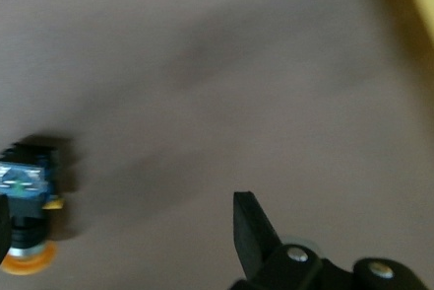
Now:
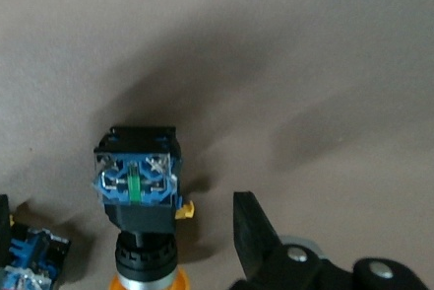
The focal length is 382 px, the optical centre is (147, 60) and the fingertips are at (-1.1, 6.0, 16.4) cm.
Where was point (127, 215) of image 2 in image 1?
[14, 205]
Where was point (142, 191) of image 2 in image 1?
[23, 190]
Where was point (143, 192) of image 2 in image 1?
[24, 190]
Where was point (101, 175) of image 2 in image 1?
out of view
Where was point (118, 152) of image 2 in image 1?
[10, 162]
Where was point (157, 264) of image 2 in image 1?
[31, 238]
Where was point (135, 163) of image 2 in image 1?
[20, 171]
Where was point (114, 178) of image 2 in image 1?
[6, 179]
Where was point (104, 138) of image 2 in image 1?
[5, 151]
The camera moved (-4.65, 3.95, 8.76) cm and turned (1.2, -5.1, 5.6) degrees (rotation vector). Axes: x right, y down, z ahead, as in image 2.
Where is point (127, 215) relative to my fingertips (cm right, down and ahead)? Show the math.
In image 1: (14, 205)
Lens distortion: small
With the camera's turn undone = (14, 205) rotated by (-1.2, 5.1, -5.6) degrees = (65, 221)
Disparity in x = 65 − 127 = -62 px
Pixels from centre = 65 − 147 = -82 px
Depth = (focal length × move right − pixels from centre × move ahead) ÷ disparity = (382 × (-4.65) − (-82) × 8.76) ÷ (-62) = (-1776.3 − (-718.32)) ÷ (-62) = -1057.98 ÷ (-62) = 17.1 cm
Right of the camera = (x − centre x) × depth ÷ focal length = (127 − 147) × 17.1 ÷ 382 = -0.9 cm
Down from the camera = (y − centre y) × depth ÷ focal length = (215 − 60) × 17.1 ÷ 382 = 6.9 cm
Offset = (right, down, depth) − fingertips = (-0.9, 6.9, 17.1) − (-1.1, 6.0, 16.4) = (0.2, 0.9, 0.7) cm
Is that point where the fingertips would close? maybe
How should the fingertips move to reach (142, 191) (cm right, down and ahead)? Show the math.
In image 1: (23, 190)
Lens distortion: small
With the camera's turn undone = (23, 190) rotated by (-1.2, 5.1, -5.6) degrees = (72, 206)
Disparity in x = 72 − 142 = -70 px
Pixels from centre = 72 − 147 = -75 px
Depth = (focal length × move right − pixels from centre × move ahead) ÷ disparity = (382 × (-4.65) − (-75) × 8.76) ÷ (-70) = (-1776.3 − (-657)) ÷ (-70) = -1119.3 ÷ (-70) = 16.0 cm
Right of the camera = (x − centre x) × depth ÷ focal length = (142 − 147) × 16.0 ÷ 382 = -0.2 cm
Down from the camera = (y − centre y) × depth ÷ focal length = (191 − 60) × 16.0 ÷ 382 = 5.5 cm
Offset = (right, down, depth) − fingertips = (-0.2, 5.5, 16.0) − (-1.1, 6.0, 16.4) = (0.9, -0.5, -0.4) cm
Is that point where the fingertips would close? yes
